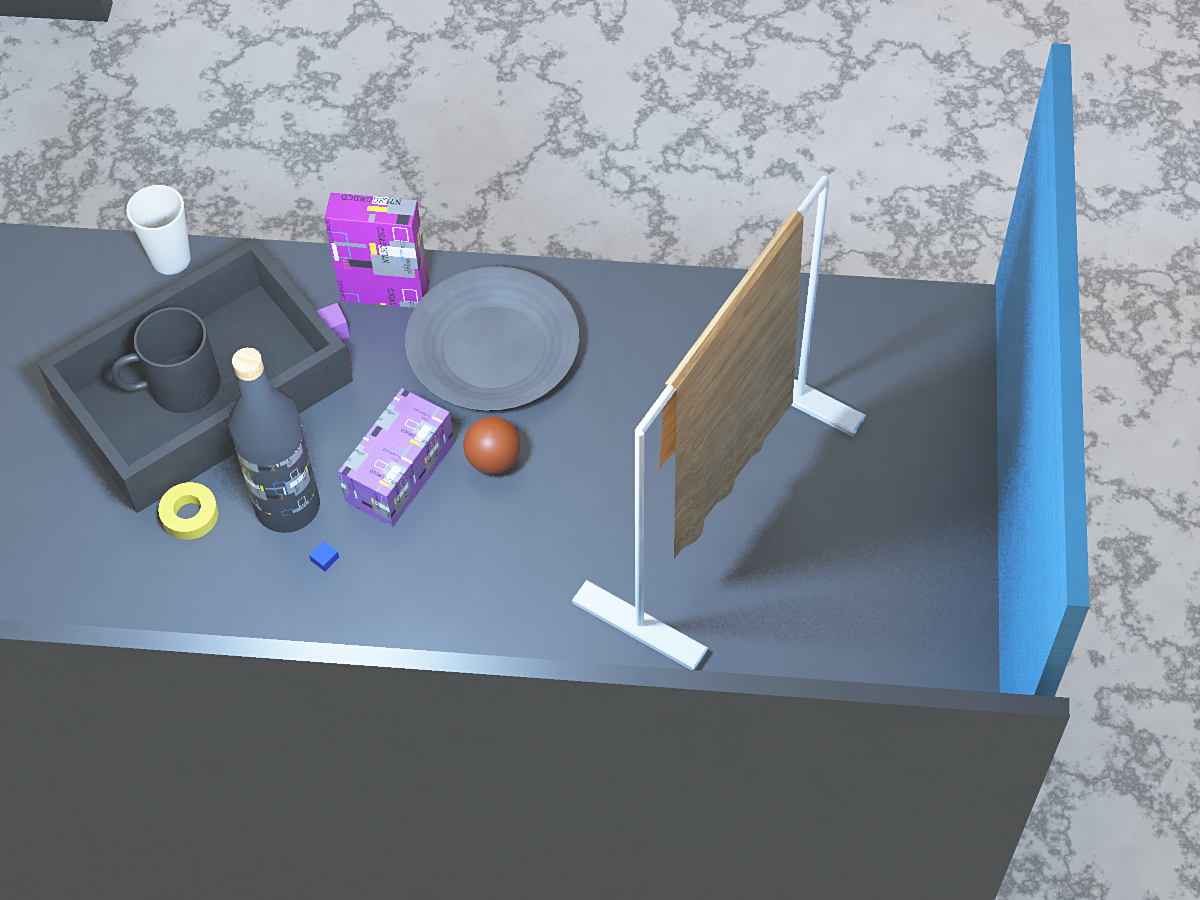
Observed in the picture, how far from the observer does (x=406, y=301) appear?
8.606ft

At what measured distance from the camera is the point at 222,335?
2613mm

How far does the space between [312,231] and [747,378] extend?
1.67 m

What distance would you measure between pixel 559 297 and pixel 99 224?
1448mm

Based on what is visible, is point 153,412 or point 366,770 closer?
point 366,770

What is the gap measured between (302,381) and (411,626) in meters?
0.33

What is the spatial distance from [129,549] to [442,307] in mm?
477

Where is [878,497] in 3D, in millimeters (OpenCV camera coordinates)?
(322, 55, 2483)

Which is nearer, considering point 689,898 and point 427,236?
point 689,898

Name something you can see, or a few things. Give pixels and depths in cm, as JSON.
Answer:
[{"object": "mug", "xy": [173, 361], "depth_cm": 259.0}, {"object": "cup", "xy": [161, 227], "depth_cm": 257.4}]

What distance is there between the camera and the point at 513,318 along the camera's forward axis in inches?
103.07

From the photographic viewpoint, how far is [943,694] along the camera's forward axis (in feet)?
6.61

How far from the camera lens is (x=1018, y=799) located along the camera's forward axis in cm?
217.6

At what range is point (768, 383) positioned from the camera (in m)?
2.33

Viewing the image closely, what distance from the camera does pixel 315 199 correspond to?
3.80 meters

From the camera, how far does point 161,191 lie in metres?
2.61

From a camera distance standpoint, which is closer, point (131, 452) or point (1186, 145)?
point (131, 452)

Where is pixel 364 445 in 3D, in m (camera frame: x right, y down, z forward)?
(-0.269, -0.005, 2.448)
